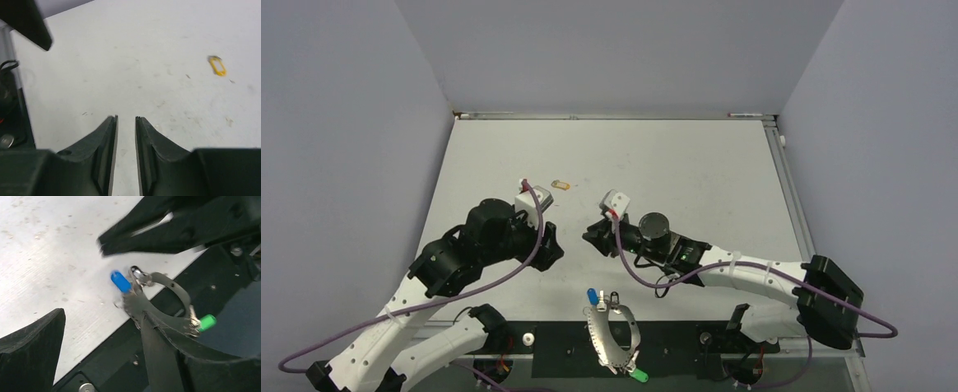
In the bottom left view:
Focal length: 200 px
The gripper tips — how far from the green key at (207, 322) (meters)? Format: JSON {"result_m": 0.364}
How far would my fingertips travel in a straight line to get to the blue key at (120, 281) (meters)? Format: JSON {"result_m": 0.235}
